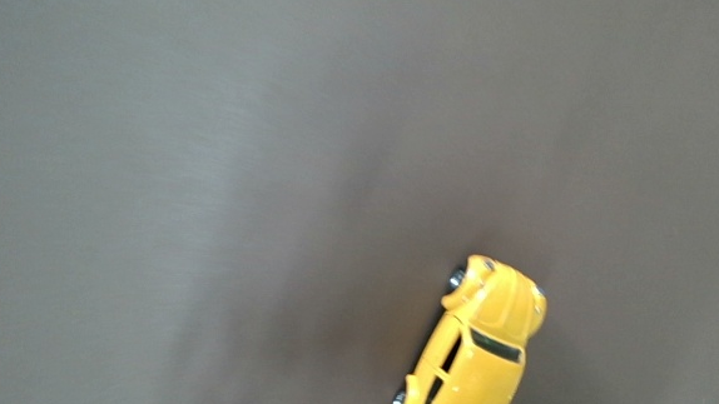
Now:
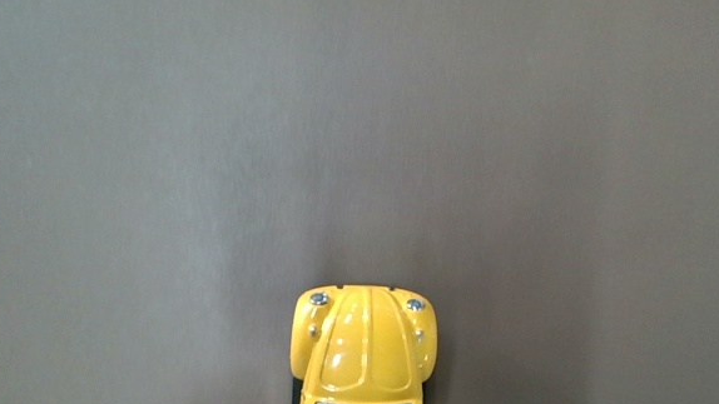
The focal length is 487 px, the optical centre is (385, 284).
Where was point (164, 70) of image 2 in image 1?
[231, 380]
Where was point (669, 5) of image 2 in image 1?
out of view
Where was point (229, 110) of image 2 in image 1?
out of view
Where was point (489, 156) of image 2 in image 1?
out of view
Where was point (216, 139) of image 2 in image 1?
out of view
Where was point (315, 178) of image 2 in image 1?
out of view
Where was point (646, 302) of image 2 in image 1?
out of view
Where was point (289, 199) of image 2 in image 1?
out of view
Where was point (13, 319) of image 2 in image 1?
out of view
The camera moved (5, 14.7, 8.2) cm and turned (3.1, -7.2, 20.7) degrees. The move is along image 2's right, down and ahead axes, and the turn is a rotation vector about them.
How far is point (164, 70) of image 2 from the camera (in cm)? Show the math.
Match in image 1: (231, 380)
Lens distortion: small
With the camera's turn undone = (231, 380) rotated by (-3.1, 7.2, -20.7) degrees = (341, 441)
Disparity in y = 441 − 70 = 371 px
Pixels from centre = 441 − 284 = 157 px
Depth = (focal length × move down − pixels from centre × move ahead) / disparity = (487 × 14.7 − 157 × 8.2) / 371 = (7158.9 − 1287.4) / 371 = 5871.5 / 371 = 15.8 cm
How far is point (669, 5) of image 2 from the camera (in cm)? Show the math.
Match in image 1: out of view, so can't triangulate
Estimated depth ≈ 17.3 cm
